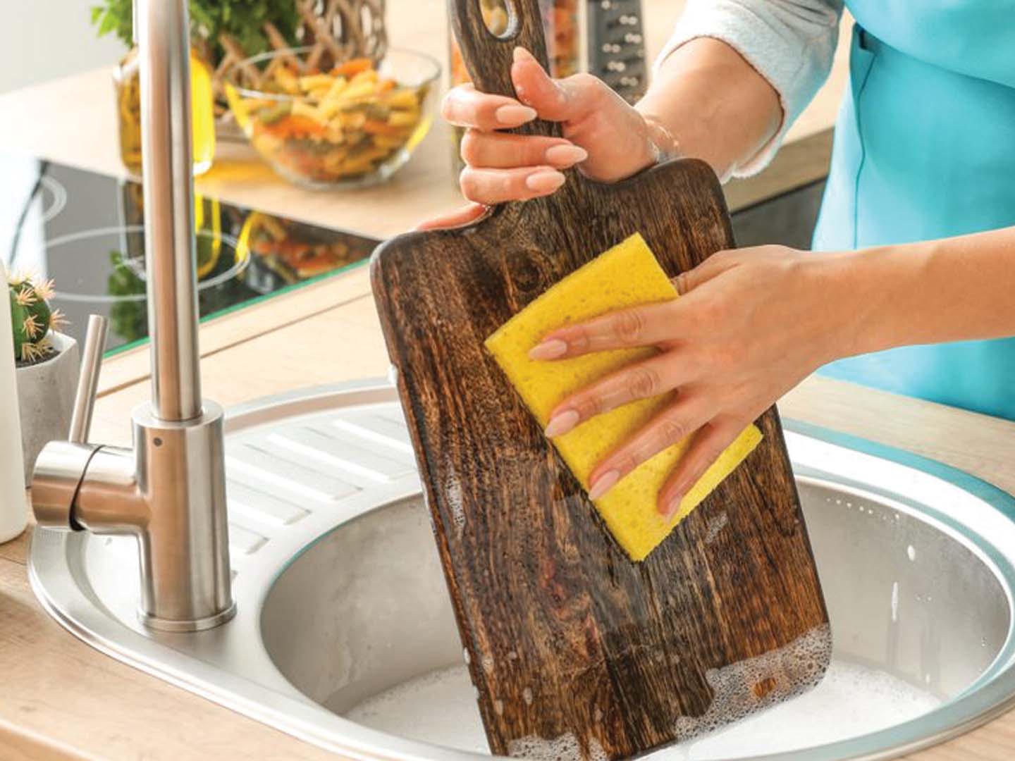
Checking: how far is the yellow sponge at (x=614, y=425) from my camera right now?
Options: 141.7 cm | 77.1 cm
141.7 cm
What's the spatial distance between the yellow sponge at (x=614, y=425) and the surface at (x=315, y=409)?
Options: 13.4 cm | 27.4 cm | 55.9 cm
27.4 cm
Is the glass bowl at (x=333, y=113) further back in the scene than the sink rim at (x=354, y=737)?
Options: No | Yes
Yes
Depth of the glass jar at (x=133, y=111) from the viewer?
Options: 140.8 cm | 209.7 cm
209.7 cm
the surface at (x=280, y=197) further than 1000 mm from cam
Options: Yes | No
Yes
